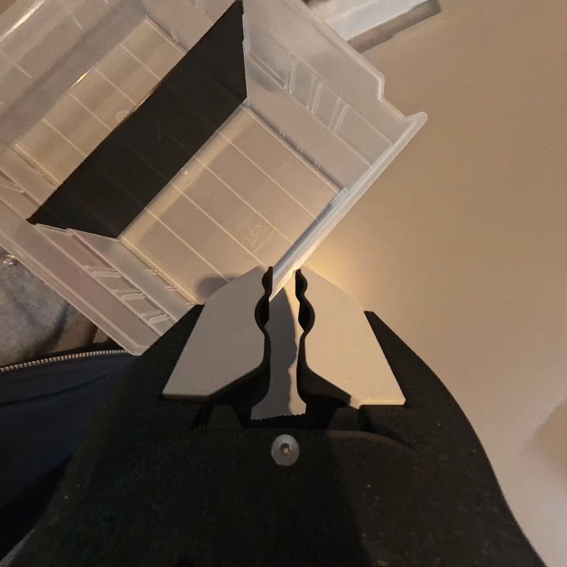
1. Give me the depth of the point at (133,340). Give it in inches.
Maybe 5.7in.
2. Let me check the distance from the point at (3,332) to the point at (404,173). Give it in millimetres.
approx 410mm
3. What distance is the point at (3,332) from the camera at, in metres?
0.215m, roughly.
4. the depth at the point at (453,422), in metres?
Around 0.060m.
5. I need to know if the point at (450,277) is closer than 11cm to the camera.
nope
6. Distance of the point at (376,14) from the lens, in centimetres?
Approximately 23.7cm.
